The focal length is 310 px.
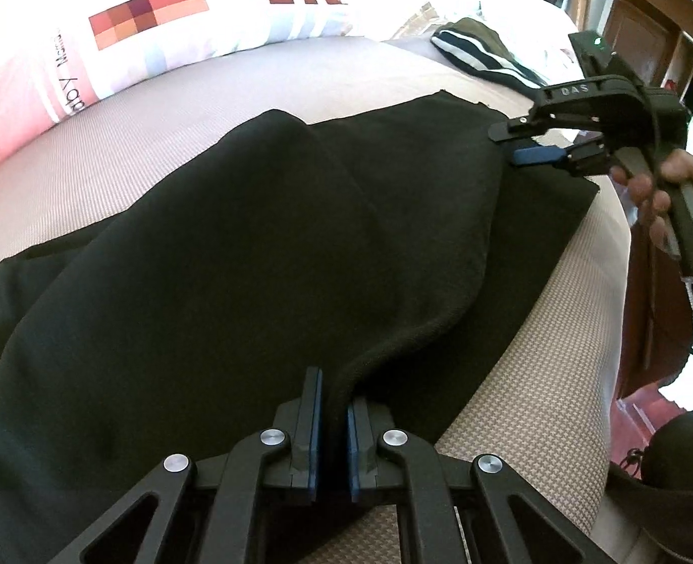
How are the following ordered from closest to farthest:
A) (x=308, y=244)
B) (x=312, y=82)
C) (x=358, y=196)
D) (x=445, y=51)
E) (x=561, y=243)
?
(x=308, y=244) → (x=358, y=196) → (x=561, y=243) → (x=312, y=82) → (x=445, y=51)

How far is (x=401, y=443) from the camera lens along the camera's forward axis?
0.073 metres

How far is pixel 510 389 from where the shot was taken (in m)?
0.134

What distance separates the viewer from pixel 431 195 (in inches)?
7.48

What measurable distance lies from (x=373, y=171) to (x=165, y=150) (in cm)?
17.6

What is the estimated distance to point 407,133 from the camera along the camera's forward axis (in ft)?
0.772

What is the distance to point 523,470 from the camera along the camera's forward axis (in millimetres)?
110

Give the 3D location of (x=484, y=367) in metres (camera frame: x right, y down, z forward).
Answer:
(0.069, 0.042, 0.139)

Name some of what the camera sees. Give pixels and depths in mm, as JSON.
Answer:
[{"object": "dark striped garment", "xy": [481, 49], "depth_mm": 581}, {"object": "beige bed", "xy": [127, 154], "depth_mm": 212}]

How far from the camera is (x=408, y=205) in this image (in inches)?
7.31

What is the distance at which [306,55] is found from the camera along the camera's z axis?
0.401 metres

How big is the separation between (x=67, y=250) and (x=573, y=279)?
1.151 ft

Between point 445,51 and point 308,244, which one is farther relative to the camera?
point 445,51

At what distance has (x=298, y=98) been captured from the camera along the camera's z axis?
0.289 meters

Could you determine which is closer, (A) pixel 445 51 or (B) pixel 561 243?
(B) pixel 561 243

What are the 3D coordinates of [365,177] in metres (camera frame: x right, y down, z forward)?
(0.013, -0.069, 0.197)

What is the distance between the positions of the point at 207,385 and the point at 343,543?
0.084 meters

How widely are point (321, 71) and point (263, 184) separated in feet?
0.996
